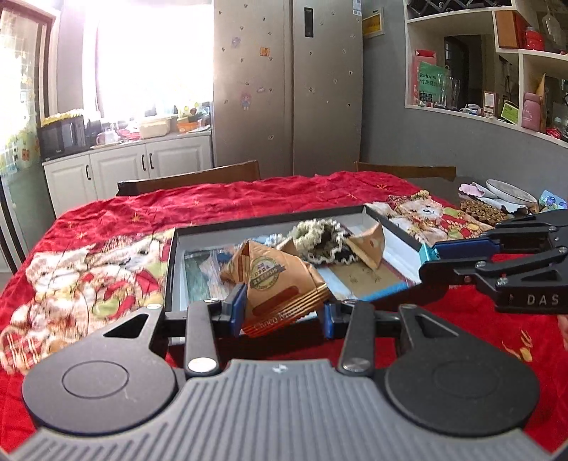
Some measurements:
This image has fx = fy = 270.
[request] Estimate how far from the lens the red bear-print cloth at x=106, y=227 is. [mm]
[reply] The red bear-print cloth at x=106, y=227 sits 439 mm from the camera.
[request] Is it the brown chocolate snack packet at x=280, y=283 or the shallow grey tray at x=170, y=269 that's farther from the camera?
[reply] Comparing how far the brown chocolate snack packet at x=280, y=283 and the shallow grey tray at x=170, y=269 are from the camera, the farther is the shallow grey tray.
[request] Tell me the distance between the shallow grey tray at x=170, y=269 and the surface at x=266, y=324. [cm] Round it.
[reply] From the shallow grey tray at x=170, y=269 to the surface at x=266, y=324 it is 19 cm.
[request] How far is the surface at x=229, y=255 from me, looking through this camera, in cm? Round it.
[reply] The camera is separated from the surface at x=229, y=255 by 36 cm.
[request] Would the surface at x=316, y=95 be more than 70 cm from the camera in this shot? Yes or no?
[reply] Yes
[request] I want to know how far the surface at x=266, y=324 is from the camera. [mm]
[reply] The camera sees the surface at x=266, y=324 at a depth of 133 mm.
